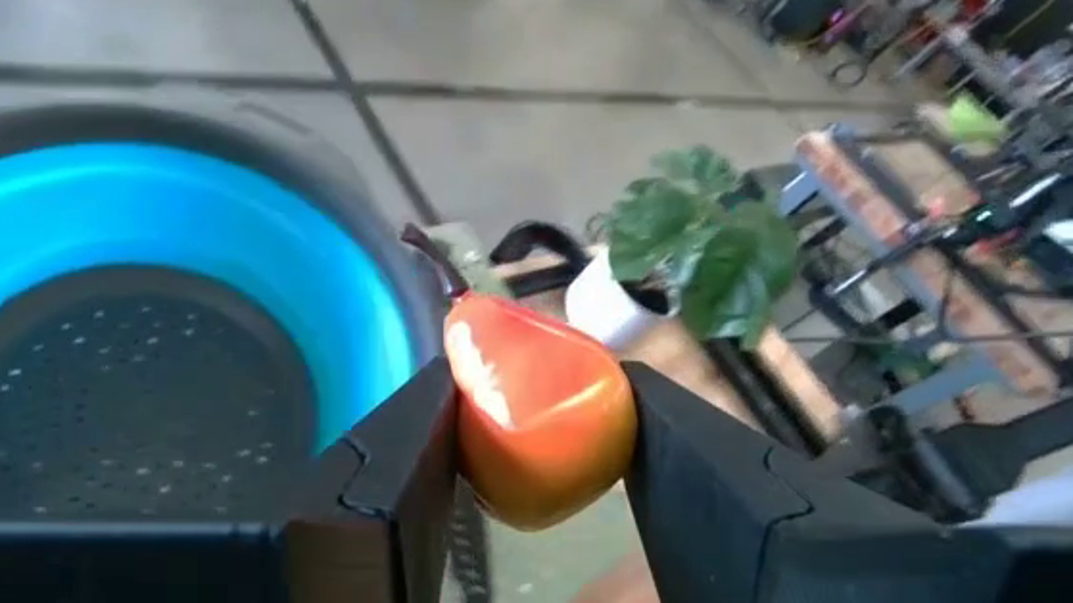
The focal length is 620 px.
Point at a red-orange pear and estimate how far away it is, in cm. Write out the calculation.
Pixel: (530, 425)
Edge pixels: (453, 382), (602, 344)
Size in pixels = sqrt((602 - 453)^2 + (382 - 344)^2) = 154 px
Actual size: about 2.2 cm
Distance = focal length * actual size / size in pixels = 620 * 2.2 / 154 = 8.9 cm
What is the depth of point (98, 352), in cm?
25.4
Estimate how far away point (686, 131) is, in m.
3.85
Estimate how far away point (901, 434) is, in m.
0.75
